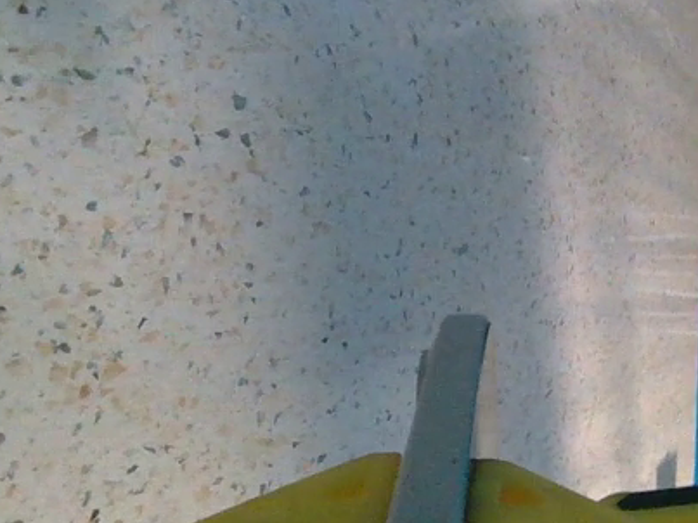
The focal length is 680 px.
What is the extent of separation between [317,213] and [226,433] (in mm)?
60

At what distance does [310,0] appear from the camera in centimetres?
17.7

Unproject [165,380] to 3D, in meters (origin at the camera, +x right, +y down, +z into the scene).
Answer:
(-0.039, 0.025, 0.148)

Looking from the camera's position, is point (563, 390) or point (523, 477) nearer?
point (523, 477)

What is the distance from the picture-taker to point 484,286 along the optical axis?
25.2 cm

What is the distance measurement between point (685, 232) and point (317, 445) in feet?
1.348

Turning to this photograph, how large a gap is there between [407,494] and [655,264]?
1.355 ft

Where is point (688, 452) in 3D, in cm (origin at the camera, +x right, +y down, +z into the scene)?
(27.5, 15.5, 52.2)

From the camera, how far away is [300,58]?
0.175m

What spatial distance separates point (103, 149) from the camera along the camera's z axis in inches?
5.30

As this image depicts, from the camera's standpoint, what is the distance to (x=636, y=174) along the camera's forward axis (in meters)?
0.396

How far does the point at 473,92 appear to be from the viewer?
0.795ft

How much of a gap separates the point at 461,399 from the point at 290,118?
0.104 meters

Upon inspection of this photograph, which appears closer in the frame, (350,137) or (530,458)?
(350,137)

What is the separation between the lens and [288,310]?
0.573 ft

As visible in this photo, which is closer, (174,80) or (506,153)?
(174,80)

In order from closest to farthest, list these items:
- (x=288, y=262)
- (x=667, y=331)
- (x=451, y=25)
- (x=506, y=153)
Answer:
(x=288, y=262), (x=451, y=25), (x=506, y=153), (x=667, y=331)

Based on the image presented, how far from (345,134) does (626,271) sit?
0.260 meters

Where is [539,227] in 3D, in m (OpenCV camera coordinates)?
(0.084, -0.015, 0.289)

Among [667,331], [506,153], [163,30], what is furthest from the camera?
[667,331]

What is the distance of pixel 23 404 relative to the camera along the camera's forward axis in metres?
0.125

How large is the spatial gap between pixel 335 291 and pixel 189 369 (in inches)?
1.96

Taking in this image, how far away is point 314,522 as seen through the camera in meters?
0.073
